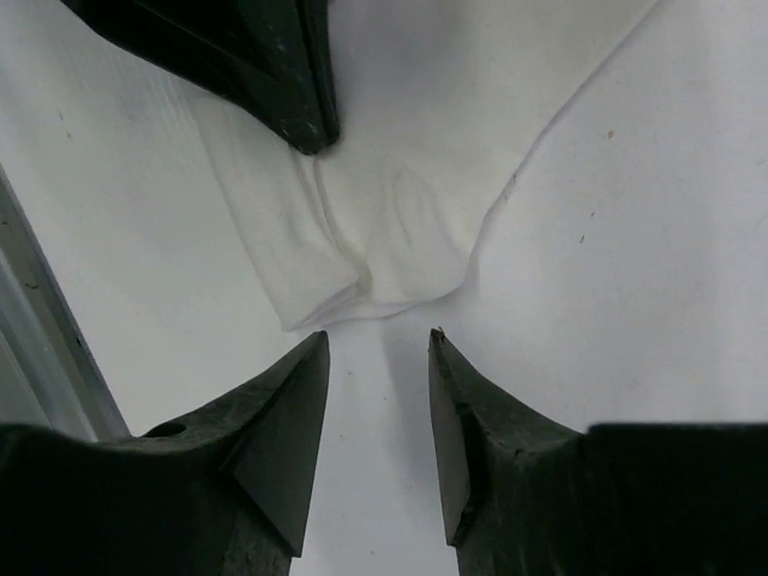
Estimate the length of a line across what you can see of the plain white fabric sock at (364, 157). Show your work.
Actual span ≈ 14.2 cm
Edges: (231, 210), (596, 65)
Span in pixels = √((596 - 231)² + (210 - 65)²) = 393 px
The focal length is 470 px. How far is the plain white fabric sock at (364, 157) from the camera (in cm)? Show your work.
Distance = focal length · actual span / span in pixels = 470 · 14.2 / 393 = 17.0 cm
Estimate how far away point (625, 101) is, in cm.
16.9
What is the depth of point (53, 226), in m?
0.20
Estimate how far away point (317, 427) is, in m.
0.13
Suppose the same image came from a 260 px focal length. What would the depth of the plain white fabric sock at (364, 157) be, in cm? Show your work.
Distance = focal length · actual span / span in pixels = 260 · 14.2 / 393 = 9.4 cm
